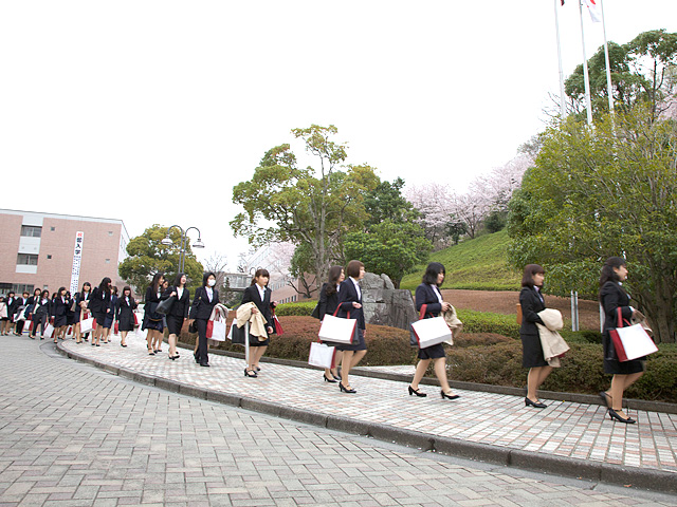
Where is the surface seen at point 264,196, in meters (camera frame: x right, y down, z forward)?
(-4.42, -3.40, 29.38)

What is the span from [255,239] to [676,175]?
23.8 meters

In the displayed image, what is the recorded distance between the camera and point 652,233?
428 inches

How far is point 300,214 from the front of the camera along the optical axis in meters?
30.3

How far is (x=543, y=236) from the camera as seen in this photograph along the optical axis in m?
13.1

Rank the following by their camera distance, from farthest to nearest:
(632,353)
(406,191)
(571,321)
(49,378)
(406,191)
(571,321)
(49,378)
(632,353)

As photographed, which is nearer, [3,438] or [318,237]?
[3,438]

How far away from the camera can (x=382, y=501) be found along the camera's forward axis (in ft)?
10.1

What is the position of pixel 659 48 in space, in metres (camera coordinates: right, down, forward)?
(18.45, -11.82, 28.09)

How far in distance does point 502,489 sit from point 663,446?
185 cm

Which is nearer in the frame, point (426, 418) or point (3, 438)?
point (3, 438)

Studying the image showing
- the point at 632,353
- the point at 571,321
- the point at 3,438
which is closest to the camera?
the point at 3,438

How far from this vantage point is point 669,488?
344cm

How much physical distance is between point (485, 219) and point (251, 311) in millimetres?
43699

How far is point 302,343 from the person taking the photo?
10.6 metres

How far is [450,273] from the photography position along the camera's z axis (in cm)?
3756

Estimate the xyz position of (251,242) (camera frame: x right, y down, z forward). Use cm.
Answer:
(-553, -70, 3095)

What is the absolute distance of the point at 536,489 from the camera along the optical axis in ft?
11.4

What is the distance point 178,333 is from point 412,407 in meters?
6.78

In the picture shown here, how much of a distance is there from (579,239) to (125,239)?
63742 millimetres

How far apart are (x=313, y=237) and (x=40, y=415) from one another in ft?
89.5

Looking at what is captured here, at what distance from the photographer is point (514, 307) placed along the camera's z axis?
75.3 ft

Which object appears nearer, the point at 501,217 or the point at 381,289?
the point at 381,289
